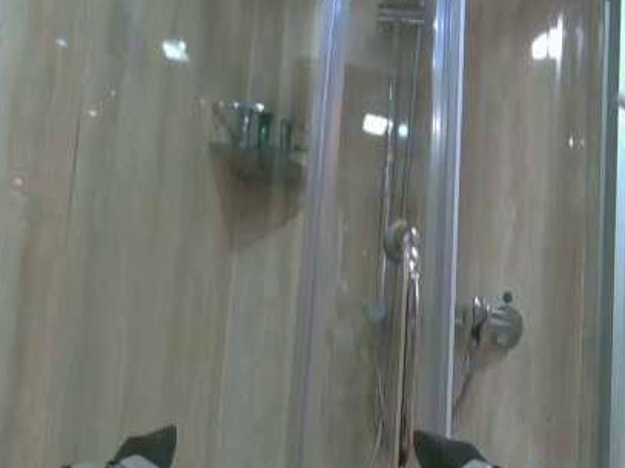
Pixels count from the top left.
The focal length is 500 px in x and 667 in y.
From this vantage point, how far off is point <249, 315>? A rough figure will do.
The camera is 1.17 m from point <249, 315>.

Determine whether point <545, 341> is positioned farther from the camera than point <340, 405>.
Yes.

Does the gap between the lens and point <521, 304> exceed 0.7 m?
Yes.

How far from the camera would you say point <499, 365> is? A rough figure will do.
It's 1.06 m away.

how far away is point <602, 346> from the camera in this shot
A rough figure will do.
I'd estimate 0.99 m.

